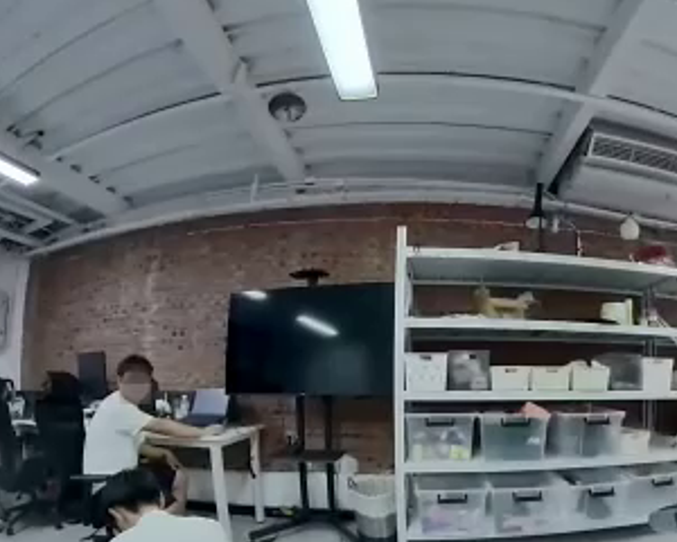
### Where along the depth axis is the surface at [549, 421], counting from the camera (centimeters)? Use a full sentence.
Looking through the camera, the surface at [549, 421] is about 162.2 cm away.

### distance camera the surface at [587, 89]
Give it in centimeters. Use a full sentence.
The distance from the camera to the surface at [587, 89] is 158.2 cm.

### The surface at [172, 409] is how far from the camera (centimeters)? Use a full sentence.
The distance between the lens and the surface at [172, 409] is 268.5 cm.

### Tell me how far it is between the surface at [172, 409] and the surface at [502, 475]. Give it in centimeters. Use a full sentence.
The vector from the surface at [172, 409] to the surface at [502, 475] has a length of 255.0 cm.

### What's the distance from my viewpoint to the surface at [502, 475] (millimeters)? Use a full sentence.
The depth of the surface at [502, 475] is 1588 mm.

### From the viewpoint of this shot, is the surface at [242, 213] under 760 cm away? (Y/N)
Y

